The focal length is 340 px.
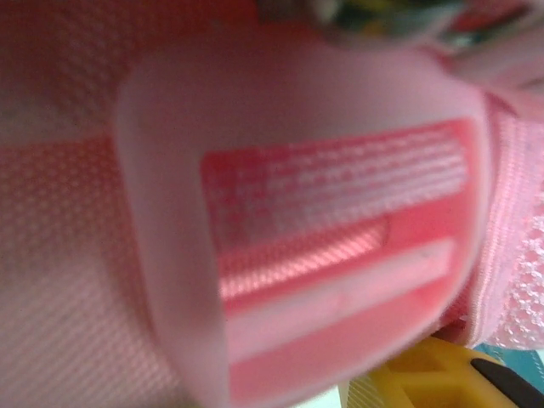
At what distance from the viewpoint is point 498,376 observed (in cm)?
5.8

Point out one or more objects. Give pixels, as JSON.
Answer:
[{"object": "pale panel", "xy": [289, 102]}]

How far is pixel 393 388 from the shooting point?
5.6 centimetres

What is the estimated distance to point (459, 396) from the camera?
0.193ft
